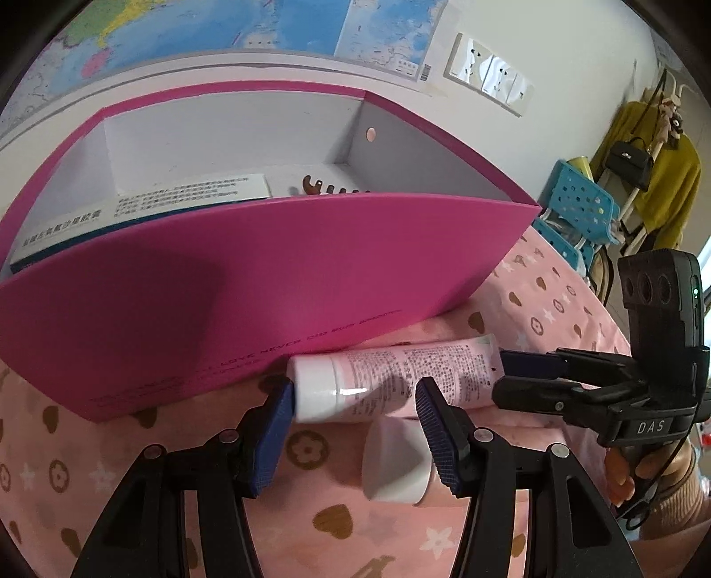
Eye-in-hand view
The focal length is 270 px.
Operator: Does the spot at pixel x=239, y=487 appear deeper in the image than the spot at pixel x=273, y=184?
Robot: no
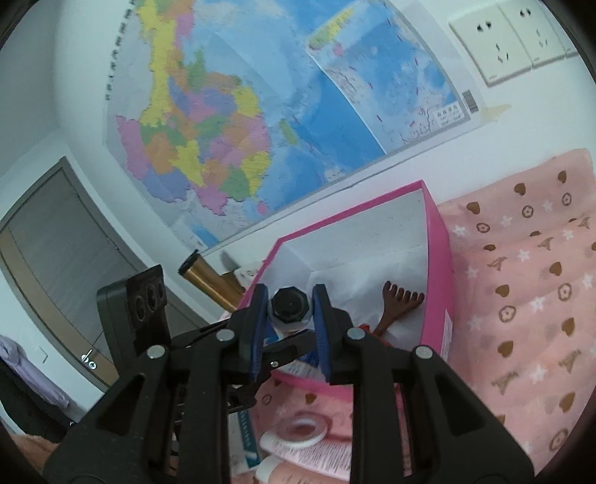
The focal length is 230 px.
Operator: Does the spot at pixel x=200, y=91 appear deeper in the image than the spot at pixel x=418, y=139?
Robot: yes
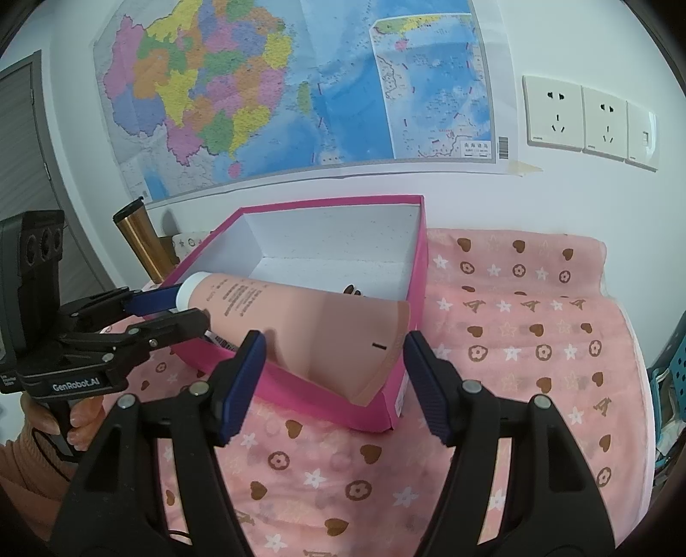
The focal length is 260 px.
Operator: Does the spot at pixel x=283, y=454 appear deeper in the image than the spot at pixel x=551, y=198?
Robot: no
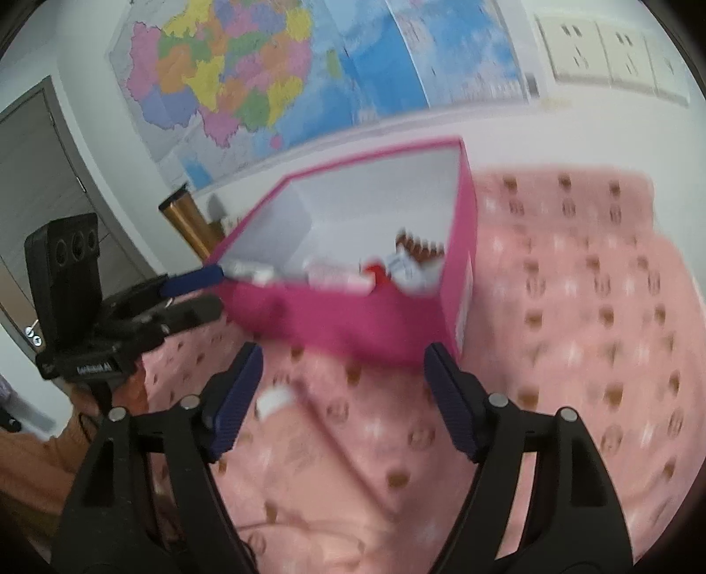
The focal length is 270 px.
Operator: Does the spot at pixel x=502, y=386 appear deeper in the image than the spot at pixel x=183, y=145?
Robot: no
